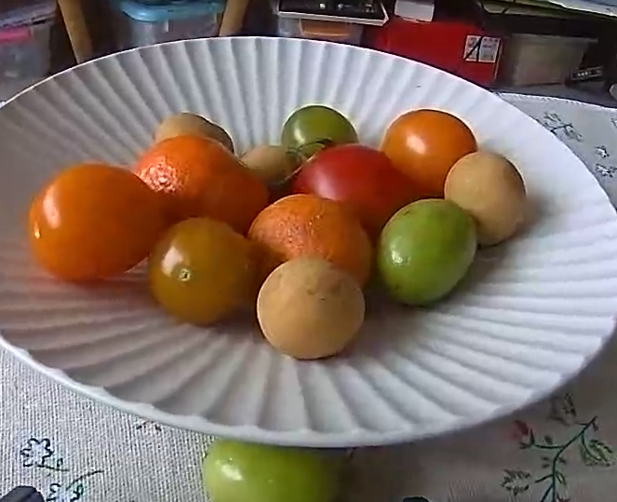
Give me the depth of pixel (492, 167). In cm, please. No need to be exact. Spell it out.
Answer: Twenty-one centimetres
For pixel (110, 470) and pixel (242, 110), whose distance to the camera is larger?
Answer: Pixel (242, 110)
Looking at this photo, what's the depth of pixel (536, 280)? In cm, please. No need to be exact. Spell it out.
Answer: Nineteen centimetres
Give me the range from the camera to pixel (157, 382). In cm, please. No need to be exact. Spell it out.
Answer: Fourteen centimetres
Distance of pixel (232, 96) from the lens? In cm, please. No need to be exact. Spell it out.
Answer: Twenty-seven centimetres
